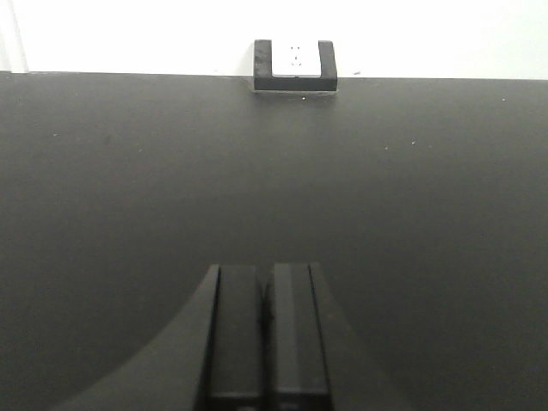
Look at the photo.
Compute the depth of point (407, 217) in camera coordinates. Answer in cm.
42.6cm
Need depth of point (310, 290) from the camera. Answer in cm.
10.4cm
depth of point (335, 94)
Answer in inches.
28.9in
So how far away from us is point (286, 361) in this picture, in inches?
3.2in
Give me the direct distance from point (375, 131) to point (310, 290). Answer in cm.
53.4cm
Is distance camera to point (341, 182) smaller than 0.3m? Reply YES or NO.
NO
